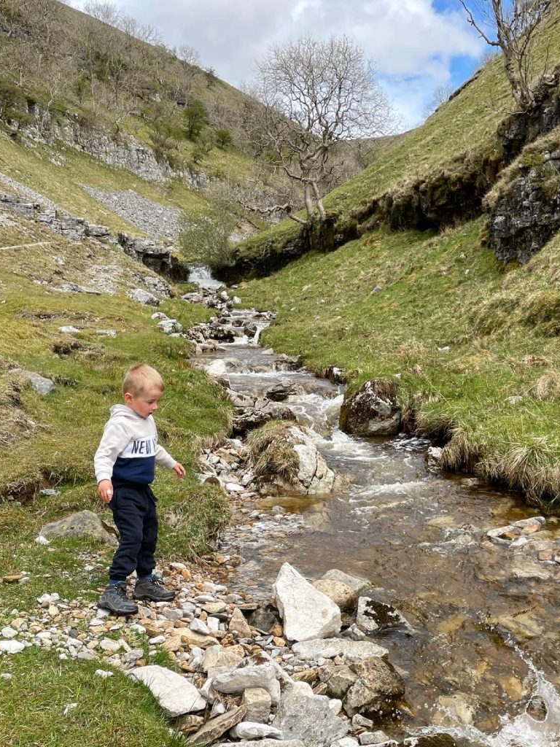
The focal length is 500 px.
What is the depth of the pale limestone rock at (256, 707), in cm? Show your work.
Edges: (256, 688), (256, 722)
Actual size ≈ 32.7 cm
Apparent size = 722 - 688 = 34 px
Depth = focal length * actual size / apparent size = 500 * 32.7 / 34 = 480.9 cm
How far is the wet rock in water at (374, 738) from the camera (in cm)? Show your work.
Edges: (358, 739), (389, 736)
Actual size ≈ 29.4 cm
Apparent size = sqrt((389 - 358)^2 + (739 - 736)^2) = 31 px
Depth = focal length * actual size / apparent size = 500 * 29.4 / 31 = 474.2 cm
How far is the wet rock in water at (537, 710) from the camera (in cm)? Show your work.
Edges: (536, 694), (537, 721)
Actual size ≈ 27.7 cm
Apparent size = sqrt((537 - 536)^2 + (721 - 694)^2) = 27 px
Depth = focal length * actual size / apparent size = 500 * 27.7 / 27 = 513.0 cm
